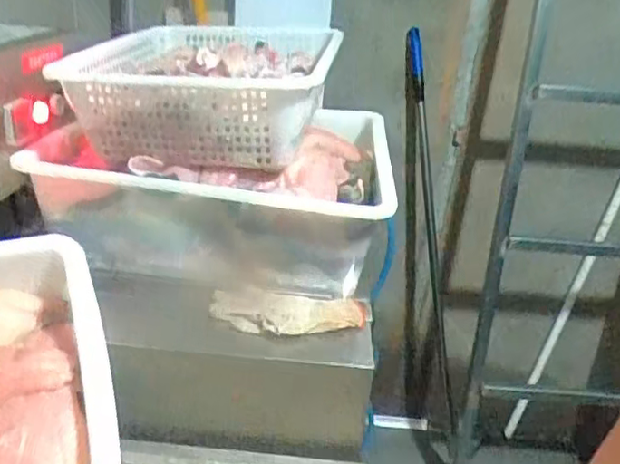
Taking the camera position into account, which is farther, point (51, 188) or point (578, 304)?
point (578, 304)

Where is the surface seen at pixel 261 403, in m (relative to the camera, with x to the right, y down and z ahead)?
(-0.064, 0.228, 0.822)

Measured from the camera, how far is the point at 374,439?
6.333ft

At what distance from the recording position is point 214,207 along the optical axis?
769 millimetres

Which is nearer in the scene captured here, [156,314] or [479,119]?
[156,314]

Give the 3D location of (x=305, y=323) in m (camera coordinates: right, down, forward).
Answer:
(-0.005, 0.112, 0.764)

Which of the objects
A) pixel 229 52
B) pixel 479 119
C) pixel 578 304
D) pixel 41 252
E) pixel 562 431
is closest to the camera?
pixel 41 252

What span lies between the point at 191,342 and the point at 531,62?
3.127ft

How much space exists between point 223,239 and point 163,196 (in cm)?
9.3

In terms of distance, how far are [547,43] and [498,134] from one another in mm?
631

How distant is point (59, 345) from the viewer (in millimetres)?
612

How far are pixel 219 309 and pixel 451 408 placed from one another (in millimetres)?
1651

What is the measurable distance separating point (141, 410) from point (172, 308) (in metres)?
0.139

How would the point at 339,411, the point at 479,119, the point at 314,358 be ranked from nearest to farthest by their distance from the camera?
1. the point at 314,358
2. the point at 339,411
3. the point at 479,119

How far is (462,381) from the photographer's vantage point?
7.187ft

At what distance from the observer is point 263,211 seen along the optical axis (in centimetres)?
75.9

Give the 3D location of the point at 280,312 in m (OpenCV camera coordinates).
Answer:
(-0.037, 0.100, 0.775)

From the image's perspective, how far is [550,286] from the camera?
72.21 inches

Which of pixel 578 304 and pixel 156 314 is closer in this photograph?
pixel 156 314

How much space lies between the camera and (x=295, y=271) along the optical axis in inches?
32.73

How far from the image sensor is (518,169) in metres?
1.507

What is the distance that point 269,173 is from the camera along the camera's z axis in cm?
81.1

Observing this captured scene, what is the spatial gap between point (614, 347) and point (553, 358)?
0.714 feet
